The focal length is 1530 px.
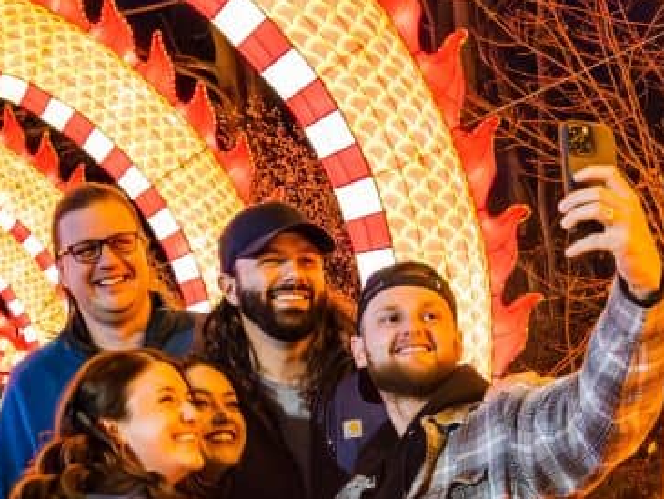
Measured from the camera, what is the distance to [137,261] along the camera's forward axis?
146 inches

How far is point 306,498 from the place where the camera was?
3.31 metres

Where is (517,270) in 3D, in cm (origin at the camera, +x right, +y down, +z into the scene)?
(203, 23, 1685)

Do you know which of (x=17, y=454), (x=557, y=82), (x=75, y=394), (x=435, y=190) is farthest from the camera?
(x=557, y=82)

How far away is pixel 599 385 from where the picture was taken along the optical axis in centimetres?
253

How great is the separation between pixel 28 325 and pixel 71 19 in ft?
27.5

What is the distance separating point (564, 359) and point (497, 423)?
11787 mm

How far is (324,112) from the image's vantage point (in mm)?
8804

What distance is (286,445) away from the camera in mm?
3403

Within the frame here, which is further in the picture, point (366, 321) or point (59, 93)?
point (59, 93)

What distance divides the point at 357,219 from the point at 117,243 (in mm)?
5108

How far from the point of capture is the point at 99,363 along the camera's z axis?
9.56 ft

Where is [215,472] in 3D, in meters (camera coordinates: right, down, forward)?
(-0.24, 0.46, 3.15)

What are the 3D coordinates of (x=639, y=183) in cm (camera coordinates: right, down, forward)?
(257, -55, 1297)

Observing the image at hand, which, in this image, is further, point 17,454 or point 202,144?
point 202,144

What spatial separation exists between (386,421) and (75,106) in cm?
980

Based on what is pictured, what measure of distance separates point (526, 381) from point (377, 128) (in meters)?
5.96

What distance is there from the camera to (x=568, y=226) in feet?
8.16

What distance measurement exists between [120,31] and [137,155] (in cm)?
98

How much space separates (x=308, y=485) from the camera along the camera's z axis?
3.36 meters

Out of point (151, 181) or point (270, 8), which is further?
point (151, 181)

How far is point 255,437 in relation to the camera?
10.9 feet

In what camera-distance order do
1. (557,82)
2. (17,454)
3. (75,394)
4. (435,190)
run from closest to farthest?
(75,394)
(17,454)
(435,190)
(557,82)
